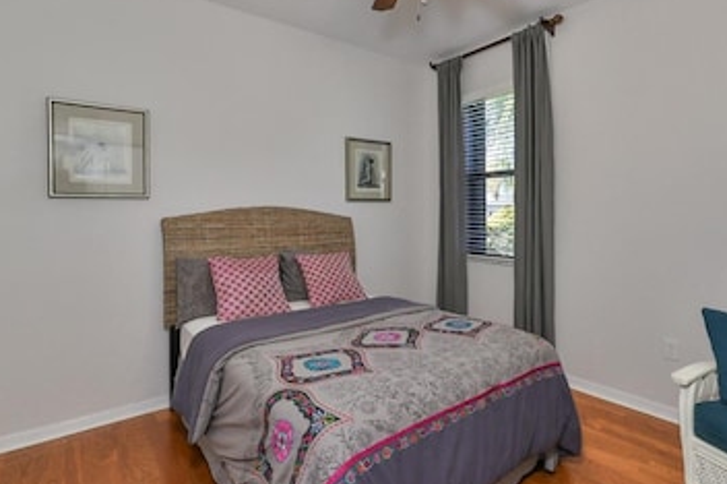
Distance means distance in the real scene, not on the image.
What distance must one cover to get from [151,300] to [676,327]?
320 cm

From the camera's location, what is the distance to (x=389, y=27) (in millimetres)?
3459

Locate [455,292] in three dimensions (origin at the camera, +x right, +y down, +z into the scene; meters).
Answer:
(0.83, 0.42, 3.98)

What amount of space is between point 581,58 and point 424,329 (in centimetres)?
215

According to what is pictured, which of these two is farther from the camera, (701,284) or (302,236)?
(302,236)

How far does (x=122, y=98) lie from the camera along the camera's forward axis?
9.46ft

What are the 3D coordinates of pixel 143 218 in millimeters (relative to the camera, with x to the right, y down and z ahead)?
(-1330, -169, 3018)

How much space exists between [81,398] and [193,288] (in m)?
0.83

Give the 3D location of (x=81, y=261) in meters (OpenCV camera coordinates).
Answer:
(-1.59, 0.09, 2.85)

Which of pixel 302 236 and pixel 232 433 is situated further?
pixel 302 236

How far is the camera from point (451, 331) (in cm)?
231

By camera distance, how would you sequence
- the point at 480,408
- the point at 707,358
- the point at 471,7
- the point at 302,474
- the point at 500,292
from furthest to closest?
1. the point at 500,292
2. the point at 471,7
3. the point at 707,358
4. the point at 480,408
5. the point at 302,474

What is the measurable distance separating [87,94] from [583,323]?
135 inches

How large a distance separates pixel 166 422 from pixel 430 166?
2.84 m

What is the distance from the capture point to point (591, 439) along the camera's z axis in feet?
8.18

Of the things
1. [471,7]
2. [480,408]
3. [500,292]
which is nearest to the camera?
[480,408]

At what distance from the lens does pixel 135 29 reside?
2887mm

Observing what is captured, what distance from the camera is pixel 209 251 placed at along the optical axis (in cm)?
319

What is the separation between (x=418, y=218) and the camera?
169 inches

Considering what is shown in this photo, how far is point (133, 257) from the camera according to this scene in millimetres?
3005

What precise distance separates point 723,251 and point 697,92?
2.99 ft

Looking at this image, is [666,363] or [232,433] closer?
[232,433]

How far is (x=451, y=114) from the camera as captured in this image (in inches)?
153
